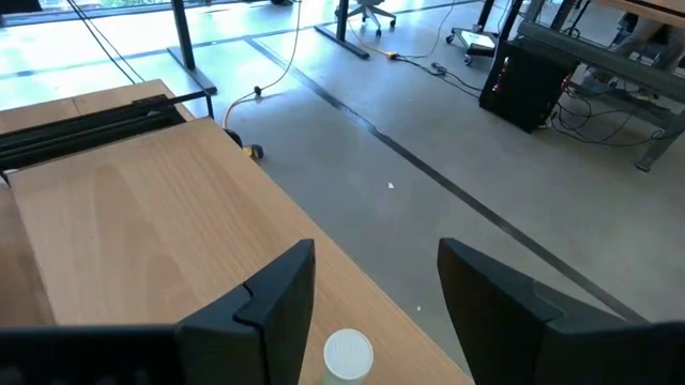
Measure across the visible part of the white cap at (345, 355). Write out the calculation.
Physical size ≈ 2.5 cm
Opposite edges: (324, 355), (373, 355)
Apparent size = 373 - 324 = 49 px
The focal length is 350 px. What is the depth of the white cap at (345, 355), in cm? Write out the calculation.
Distance = focal length * physical size / apparent size = 350 * 2.5 / 49 = 17.9 cm
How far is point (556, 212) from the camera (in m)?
1.88
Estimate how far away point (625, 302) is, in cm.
150.9
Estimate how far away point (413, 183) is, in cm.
191.7
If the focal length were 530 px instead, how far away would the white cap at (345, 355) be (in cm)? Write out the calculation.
Distance = focal length * physical size / apparent size = 530 * 2.5 / 49 = 27.0 cm
